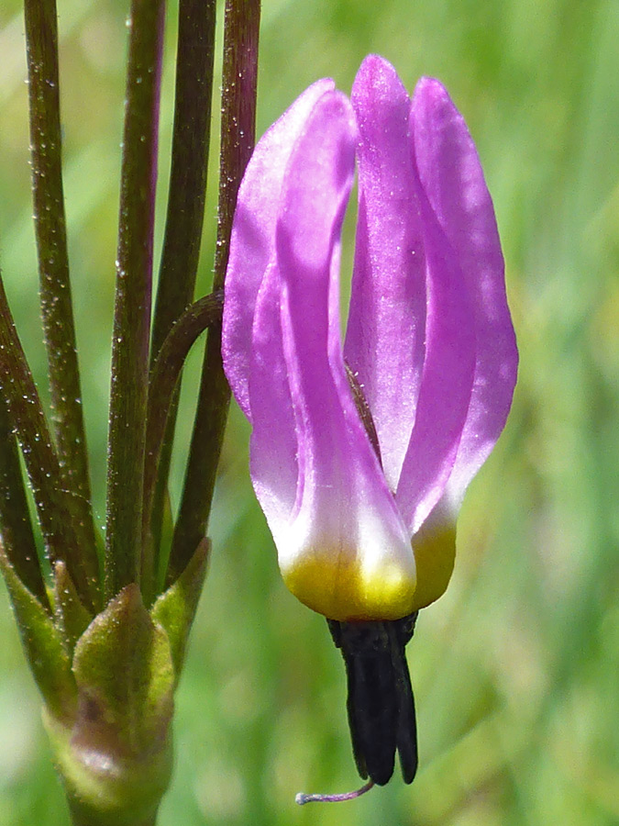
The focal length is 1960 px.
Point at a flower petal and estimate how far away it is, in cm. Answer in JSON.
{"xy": [329, 429], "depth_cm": 6.0}
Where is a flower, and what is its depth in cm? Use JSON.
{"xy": [388, 344], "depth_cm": 6.3}
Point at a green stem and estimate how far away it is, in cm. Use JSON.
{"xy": [164, 402], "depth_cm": 6.6}
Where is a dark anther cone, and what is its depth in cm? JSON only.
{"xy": [379, 696], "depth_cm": 6.5}
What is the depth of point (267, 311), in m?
0.060
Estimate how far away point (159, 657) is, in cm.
6.6
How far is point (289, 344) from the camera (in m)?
0.059
